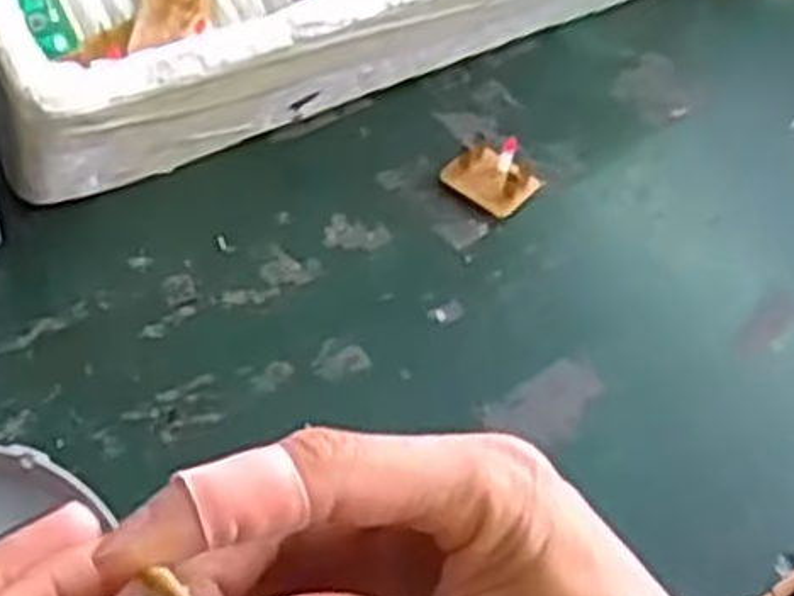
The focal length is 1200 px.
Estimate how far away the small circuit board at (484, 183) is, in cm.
44.1
